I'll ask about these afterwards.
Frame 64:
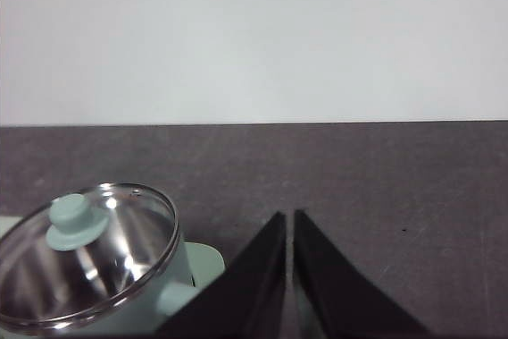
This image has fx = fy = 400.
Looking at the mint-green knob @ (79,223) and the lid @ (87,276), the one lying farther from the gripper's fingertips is the lid.
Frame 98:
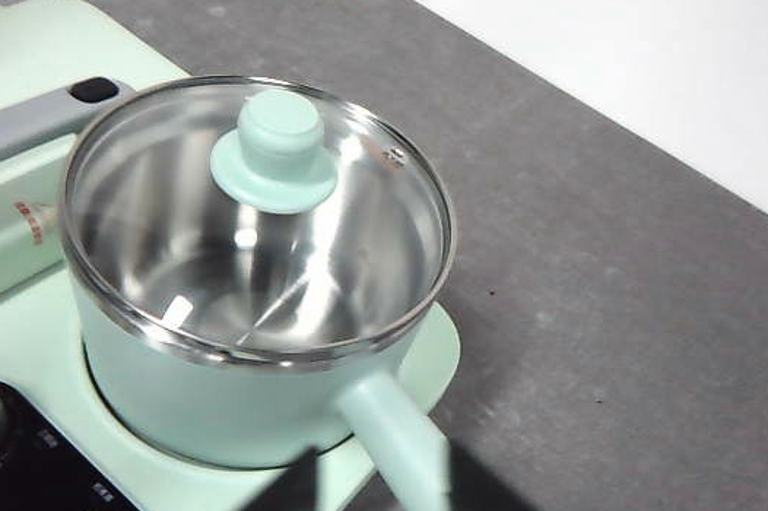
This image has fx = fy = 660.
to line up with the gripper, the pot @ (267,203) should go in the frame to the right.
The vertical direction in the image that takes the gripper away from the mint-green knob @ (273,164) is down.
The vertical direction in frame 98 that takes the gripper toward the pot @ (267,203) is up.
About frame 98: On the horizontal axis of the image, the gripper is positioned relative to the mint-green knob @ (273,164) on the right.
